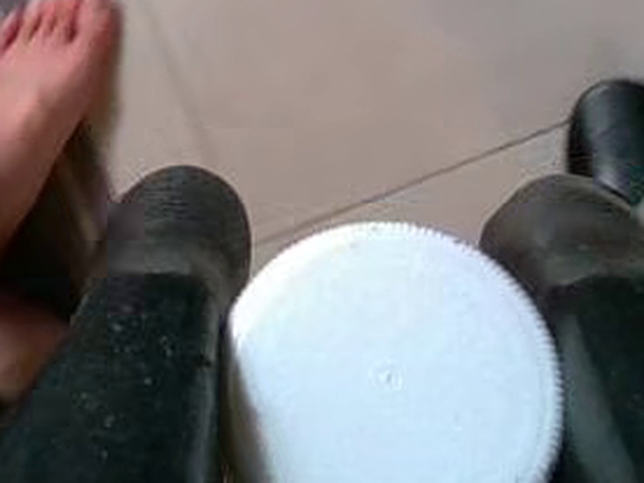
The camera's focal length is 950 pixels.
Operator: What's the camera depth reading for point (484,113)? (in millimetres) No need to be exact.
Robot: 631 millimetres
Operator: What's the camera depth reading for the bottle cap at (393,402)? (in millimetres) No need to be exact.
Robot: 74 millimetres
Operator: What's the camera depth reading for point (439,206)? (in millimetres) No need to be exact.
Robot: 647 millimetres
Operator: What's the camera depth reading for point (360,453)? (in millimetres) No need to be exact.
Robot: 73 millimetres
